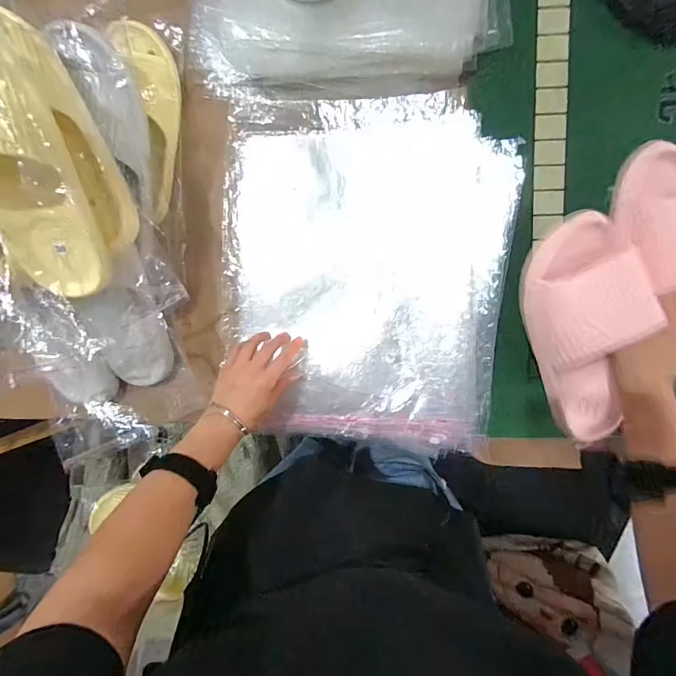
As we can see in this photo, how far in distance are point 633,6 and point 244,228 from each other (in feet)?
1.810

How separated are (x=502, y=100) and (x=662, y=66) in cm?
20.2

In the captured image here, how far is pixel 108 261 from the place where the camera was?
1.293ft

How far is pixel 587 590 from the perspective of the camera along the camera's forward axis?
715mm

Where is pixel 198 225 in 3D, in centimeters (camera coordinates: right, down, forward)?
(-19.4, -15.6, 49.8)

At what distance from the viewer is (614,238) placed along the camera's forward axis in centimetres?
34.8

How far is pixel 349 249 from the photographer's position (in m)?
0.481

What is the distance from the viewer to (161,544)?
0.974 feet

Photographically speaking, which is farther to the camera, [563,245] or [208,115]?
[208,115]

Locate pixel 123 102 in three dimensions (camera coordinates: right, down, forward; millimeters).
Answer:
(-240, -263, 401)

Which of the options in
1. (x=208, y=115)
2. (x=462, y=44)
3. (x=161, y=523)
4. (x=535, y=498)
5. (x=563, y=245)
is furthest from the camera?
(x=535, y=498)

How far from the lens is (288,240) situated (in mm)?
483

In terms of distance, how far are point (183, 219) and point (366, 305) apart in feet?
0.896

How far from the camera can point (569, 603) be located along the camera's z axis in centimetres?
69.0

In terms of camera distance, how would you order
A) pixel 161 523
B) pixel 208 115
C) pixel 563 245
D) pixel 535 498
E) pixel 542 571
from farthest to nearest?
pixel 535 498 → pixel 542 571 → pixel 208 115 → pixel 563 245 → pixel 161 523

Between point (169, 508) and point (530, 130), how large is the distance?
59.0 cm

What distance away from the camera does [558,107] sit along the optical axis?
458 mm

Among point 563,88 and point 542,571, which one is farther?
point 542,571

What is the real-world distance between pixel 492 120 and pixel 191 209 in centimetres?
41.4

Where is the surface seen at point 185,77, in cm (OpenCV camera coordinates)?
(-20.3, -34.6, 47.7)

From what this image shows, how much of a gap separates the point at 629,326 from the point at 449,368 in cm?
18.9

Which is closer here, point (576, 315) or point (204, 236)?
point (576, 315)

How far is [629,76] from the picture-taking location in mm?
467
